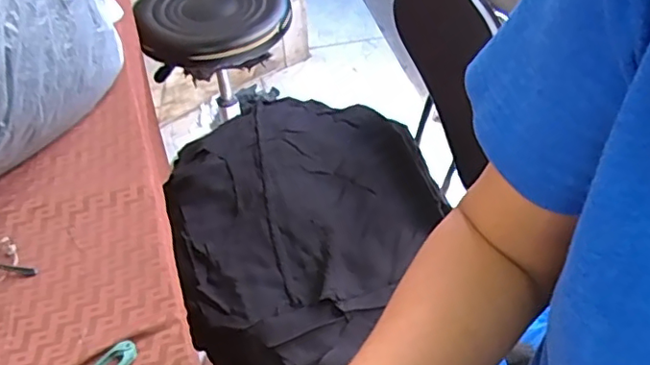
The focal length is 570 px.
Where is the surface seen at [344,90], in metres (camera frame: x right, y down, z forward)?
(0.059, -0.290, 1.808)

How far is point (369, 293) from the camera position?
0.623 meters

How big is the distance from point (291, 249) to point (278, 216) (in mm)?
49

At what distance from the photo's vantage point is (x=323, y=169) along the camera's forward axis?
743mm

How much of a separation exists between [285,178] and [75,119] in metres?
0.260

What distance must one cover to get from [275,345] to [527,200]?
0.350 metres

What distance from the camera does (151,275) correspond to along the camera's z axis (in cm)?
49.6

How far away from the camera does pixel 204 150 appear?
0.781 m

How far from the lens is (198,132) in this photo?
1.576 m

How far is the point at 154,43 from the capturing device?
3.330ft

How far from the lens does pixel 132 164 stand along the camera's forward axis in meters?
0.591

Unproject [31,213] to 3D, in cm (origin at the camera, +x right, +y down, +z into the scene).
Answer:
(-28.9, 3.1, 54.6)

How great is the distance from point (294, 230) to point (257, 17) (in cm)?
55.6

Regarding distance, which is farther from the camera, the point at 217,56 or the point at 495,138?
the point at 217,56

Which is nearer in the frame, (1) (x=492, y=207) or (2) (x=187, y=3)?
(1) (x=492, y=207)

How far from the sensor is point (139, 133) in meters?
0.628

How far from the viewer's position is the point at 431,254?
1.210ft

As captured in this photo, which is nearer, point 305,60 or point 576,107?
point 576,107

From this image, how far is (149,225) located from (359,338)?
0.786 feet

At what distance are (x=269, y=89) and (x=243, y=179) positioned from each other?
0.983m

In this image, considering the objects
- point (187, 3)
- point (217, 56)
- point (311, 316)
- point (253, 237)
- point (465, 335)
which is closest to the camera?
point (465, 335)

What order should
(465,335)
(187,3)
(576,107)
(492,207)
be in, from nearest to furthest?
(576,107)
(465,335)
(492,207)
(187,3)

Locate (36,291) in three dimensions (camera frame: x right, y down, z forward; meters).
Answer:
(-0.252, 0.095, 0.488)
